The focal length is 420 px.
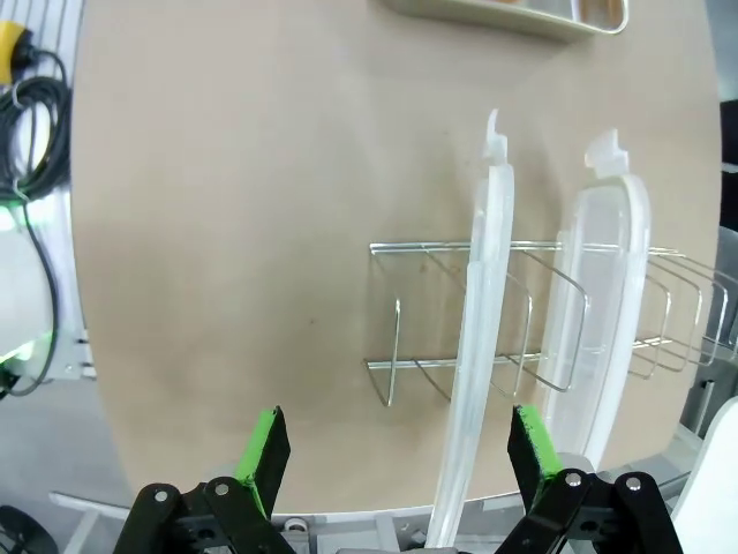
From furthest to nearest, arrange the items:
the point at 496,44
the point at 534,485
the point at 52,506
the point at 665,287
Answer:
the point at 52,506
the point at 665,287
the point at 496,44
the point at 534,485

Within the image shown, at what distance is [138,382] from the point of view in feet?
1.01

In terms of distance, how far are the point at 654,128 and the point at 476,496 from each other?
346 millimetres

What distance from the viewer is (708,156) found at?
26.8 cm

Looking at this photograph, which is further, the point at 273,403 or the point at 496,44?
the point at 273,403

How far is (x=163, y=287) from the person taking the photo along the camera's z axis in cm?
29.1

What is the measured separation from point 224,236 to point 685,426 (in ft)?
6.70

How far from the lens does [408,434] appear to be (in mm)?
318

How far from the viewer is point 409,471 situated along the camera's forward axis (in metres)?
0.33

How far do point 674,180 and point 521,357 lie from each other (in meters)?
0.20

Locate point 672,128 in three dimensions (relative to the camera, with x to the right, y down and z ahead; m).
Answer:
(0.259, -0.135, 0.263)

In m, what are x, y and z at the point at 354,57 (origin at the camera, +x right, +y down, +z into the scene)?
(-0.005, -0.158, 0.256)

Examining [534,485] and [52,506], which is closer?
[534,485]

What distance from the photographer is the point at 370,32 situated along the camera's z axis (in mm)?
252

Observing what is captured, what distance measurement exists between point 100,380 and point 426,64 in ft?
1.18

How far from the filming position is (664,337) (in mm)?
303

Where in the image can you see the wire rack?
[406,364]

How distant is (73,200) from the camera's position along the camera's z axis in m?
0.27
